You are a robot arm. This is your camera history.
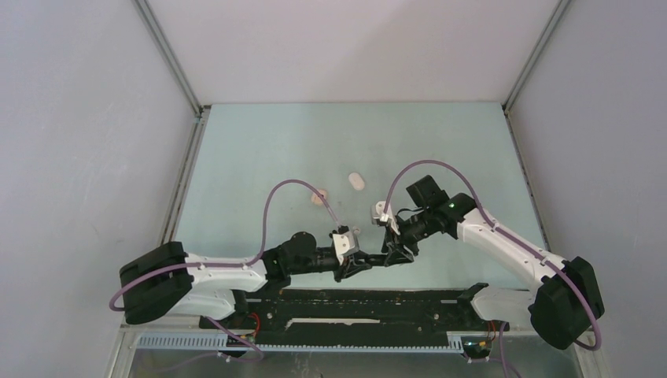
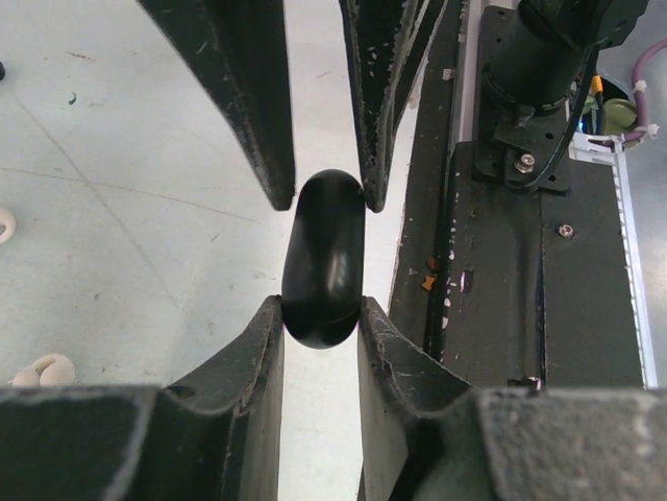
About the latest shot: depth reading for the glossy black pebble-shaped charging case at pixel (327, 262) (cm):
12.7
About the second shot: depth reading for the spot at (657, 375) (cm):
25.9
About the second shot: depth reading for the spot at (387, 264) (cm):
28.4
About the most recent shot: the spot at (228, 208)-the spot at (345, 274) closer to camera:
spot at (345, 274)
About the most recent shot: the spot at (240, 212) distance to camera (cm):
29.2
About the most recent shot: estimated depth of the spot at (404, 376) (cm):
8.3
